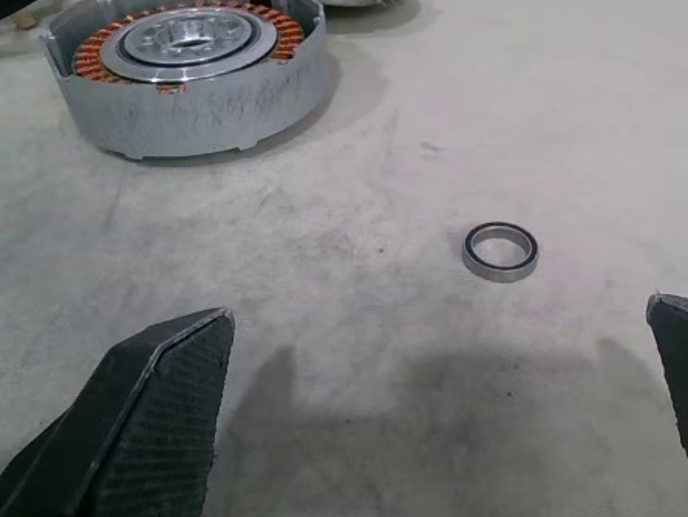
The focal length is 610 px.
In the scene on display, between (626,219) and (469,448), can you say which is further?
(626,219)

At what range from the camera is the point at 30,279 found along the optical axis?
0.159m

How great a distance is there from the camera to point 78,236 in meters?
0.172

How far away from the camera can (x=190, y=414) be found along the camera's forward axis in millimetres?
82

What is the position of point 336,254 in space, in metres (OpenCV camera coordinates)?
(-0.002, -0.001, 0.164)

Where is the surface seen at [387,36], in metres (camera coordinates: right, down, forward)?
(0.019, -0.097, 0.269)

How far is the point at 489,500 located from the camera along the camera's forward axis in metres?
0.112

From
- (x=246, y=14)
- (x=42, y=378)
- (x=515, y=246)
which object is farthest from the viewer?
(x=246, y=14)

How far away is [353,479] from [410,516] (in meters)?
0.013

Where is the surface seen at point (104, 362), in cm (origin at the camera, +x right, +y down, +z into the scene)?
(-2.9, 1.3, 7.5)

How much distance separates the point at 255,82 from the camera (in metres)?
0.187

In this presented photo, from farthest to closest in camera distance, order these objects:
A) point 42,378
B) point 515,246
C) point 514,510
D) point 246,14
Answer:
point 246,14
point 515,246
point 42,378
point 514,510

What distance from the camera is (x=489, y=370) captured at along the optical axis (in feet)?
0.438

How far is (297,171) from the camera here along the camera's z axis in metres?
0.193

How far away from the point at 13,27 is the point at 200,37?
0.432 ft

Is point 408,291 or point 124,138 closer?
point 408,291

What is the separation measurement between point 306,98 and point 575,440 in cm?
13.7

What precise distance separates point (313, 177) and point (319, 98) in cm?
3.7

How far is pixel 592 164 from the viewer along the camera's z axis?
189 mm

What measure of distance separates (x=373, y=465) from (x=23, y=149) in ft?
0.536

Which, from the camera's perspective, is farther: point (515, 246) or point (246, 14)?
point (246, 14)

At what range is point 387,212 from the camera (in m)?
0.176

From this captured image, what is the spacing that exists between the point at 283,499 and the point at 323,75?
0.479ft
